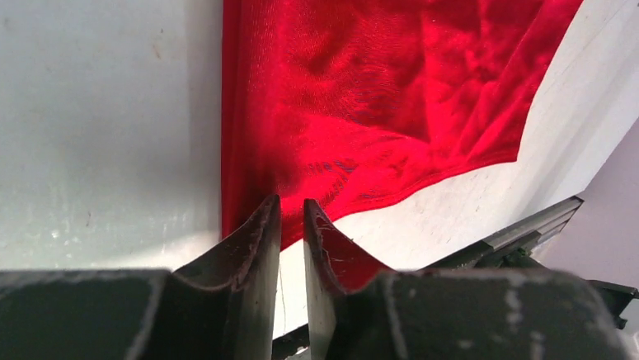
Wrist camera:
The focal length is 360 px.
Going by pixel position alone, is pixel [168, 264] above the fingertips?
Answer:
Nope.
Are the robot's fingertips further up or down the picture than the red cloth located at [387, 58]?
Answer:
Down.
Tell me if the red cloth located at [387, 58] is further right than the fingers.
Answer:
Yep.
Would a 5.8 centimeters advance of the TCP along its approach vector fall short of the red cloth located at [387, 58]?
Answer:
Nope.
